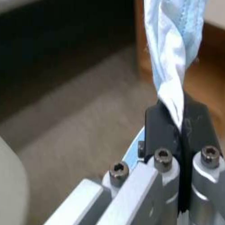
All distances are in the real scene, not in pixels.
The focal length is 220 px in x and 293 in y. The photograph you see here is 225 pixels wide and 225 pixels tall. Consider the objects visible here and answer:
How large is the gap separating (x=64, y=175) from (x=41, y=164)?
91 mm

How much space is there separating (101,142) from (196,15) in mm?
661

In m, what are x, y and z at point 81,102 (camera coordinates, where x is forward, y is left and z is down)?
(0.923, 0.120, -0.033)

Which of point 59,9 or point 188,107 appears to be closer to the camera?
point 188,107

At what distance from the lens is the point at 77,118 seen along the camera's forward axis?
2.824 ft

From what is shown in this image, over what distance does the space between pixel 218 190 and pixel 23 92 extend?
104.9cm

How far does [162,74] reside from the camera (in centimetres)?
12.1

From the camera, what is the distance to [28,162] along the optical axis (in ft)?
2.481

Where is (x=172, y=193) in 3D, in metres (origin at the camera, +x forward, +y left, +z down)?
(0.090, -0.025, 0.026)

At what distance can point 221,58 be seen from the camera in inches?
33.78

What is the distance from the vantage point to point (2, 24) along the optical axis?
63.4cm

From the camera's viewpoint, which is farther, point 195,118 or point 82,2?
point 82,2

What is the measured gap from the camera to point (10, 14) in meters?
0.640

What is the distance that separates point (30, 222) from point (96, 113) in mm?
357

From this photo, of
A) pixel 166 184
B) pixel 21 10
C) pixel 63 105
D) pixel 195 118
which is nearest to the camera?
pixel 166 184

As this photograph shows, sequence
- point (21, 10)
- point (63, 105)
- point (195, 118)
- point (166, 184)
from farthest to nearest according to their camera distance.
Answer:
point (63, 105)
point (21, 10)
point (195, 118)
point (166, 184)

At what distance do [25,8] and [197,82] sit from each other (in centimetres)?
58.8

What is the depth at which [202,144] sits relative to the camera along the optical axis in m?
0.096

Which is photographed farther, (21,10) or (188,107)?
(21,10)

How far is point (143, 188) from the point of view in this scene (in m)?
0.075

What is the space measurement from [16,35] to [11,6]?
0.103 m

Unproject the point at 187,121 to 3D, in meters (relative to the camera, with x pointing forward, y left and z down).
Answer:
(0.107, -0.038, 0.003)

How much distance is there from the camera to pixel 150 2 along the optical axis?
0.394ft
